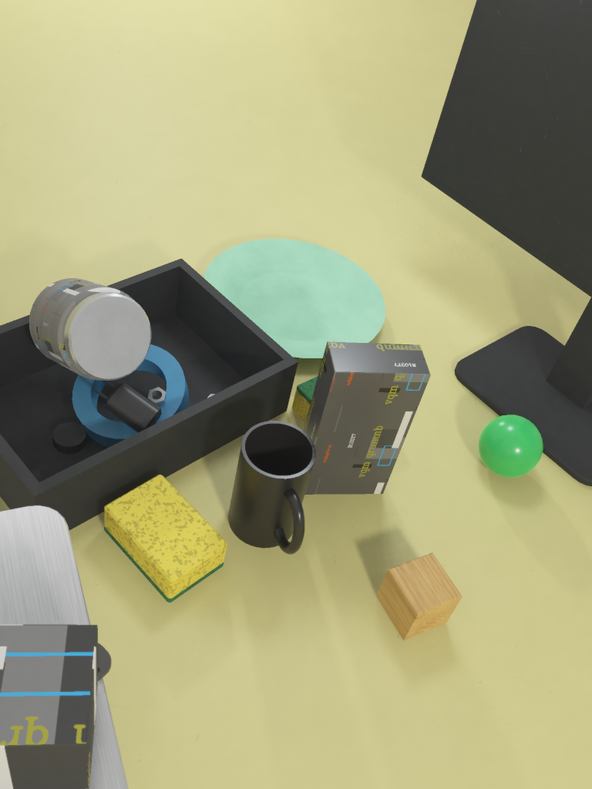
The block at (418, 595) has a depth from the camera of 704mm.
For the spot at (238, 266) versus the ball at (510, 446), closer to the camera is the ball at (510, 446).
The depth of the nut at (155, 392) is 805mm.
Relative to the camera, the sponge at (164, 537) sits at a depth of 715mm.
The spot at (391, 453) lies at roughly 790mm from the camera.
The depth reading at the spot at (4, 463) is 703mm.
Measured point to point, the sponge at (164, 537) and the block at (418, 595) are 225mm apart.
